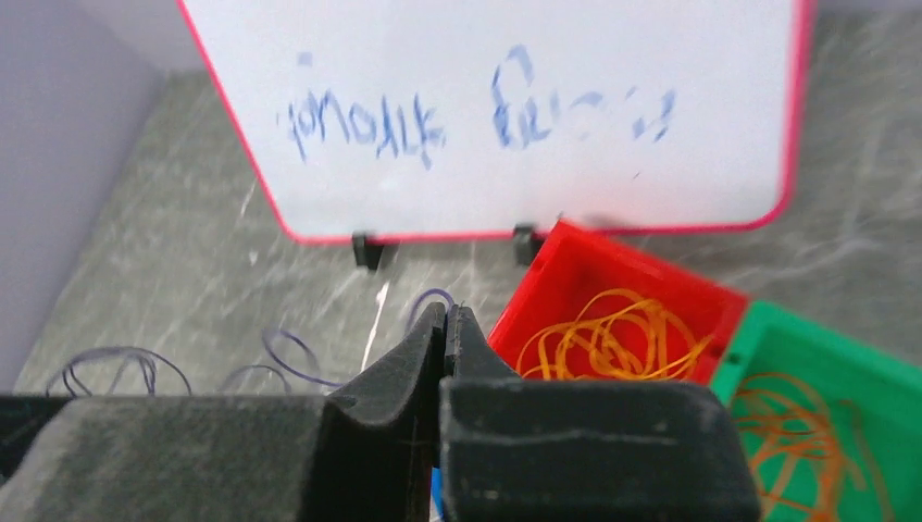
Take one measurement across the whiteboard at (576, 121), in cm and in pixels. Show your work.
Physical size ≈ 41.8 cm
Edge pixels: (234, 121), (797, 121)
Size in the image = 797 − 234 = 563 px
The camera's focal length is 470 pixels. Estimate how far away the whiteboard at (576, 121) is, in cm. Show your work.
Depth = focal length × physical size / size in the image = 470 × 41.8 / 563 = 34.9 cm
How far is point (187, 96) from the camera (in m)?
0.681
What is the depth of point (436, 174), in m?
0.365
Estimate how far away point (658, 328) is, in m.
0.330
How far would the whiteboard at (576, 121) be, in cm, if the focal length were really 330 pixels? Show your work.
Depth = focal length × physical size / size in the image = 330 × 41.8 / 563 = 24.5 cm
